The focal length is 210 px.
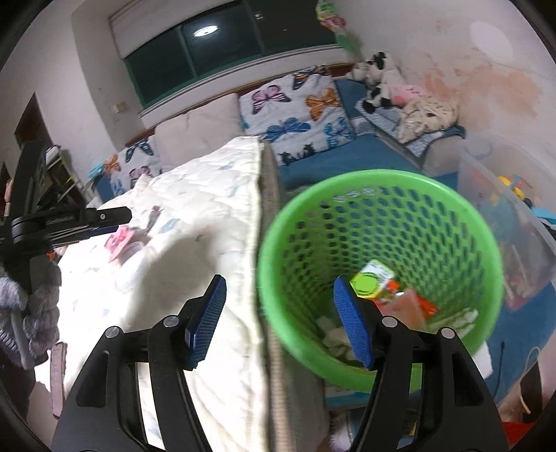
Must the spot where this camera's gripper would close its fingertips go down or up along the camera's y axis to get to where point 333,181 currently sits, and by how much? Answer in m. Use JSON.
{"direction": "up", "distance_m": 0.094}

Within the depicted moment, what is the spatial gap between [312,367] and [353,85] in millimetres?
1355

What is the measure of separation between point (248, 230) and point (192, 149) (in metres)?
1.036

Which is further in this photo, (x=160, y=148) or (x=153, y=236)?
(x=160, y=148)

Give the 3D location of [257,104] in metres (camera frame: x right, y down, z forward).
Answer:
(-0.118, -0.640, 1.016)

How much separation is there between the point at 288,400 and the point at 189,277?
0.574 ft

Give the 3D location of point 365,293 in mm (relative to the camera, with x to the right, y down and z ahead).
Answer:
(137, 111, 312)

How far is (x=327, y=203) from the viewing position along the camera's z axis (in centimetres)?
28.5

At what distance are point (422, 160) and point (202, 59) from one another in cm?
199.9

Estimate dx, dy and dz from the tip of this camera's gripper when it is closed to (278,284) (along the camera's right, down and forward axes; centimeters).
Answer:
(-0.2, 2.1, 7.4)

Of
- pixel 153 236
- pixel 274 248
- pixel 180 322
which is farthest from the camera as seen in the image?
pixel 153 236

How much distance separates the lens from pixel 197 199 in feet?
1.246

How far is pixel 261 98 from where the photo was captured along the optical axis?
3.280 ft

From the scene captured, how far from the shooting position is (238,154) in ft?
1.613

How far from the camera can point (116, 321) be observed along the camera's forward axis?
209 millimetres

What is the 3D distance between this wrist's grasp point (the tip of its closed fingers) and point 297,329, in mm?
66

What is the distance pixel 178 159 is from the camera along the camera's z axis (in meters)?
1.123

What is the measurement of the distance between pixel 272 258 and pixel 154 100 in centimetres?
231.9

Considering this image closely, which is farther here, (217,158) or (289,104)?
(289,104)

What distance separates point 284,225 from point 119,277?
28.9 cm

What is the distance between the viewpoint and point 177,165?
44.72 inches

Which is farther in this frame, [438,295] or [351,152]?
[351,152]

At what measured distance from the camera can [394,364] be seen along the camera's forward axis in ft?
0.164

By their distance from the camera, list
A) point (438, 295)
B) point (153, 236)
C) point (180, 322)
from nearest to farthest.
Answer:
point (180, 322), point (438, 295), point (153, 236)

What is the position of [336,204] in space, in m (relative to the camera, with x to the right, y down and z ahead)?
(0.080, -0.029, 0.291)

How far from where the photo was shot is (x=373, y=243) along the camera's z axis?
0.348m

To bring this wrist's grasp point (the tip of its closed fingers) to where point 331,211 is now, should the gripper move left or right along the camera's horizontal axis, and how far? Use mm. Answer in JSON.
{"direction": "right", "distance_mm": 72}
